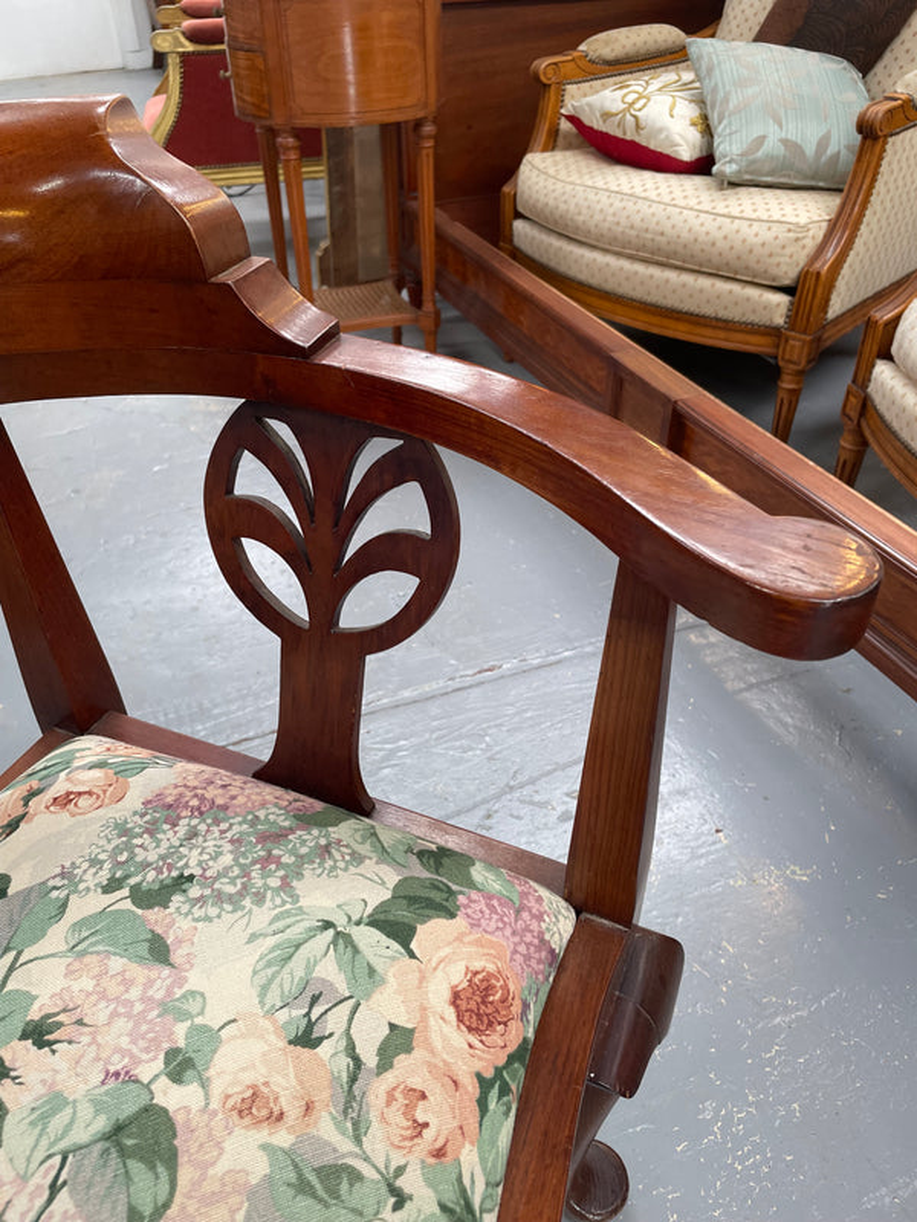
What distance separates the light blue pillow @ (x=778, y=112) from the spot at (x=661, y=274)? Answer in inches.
about 13.4 in
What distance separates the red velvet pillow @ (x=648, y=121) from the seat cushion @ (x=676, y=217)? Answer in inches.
about 11.1 in
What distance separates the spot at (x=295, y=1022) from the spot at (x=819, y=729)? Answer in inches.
about 43.2 in
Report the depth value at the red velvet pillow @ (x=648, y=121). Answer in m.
about 2.703 m
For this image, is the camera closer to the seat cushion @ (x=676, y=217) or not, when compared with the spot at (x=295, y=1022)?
nope
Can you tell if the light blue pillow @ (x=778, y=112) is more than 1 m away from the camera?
yep
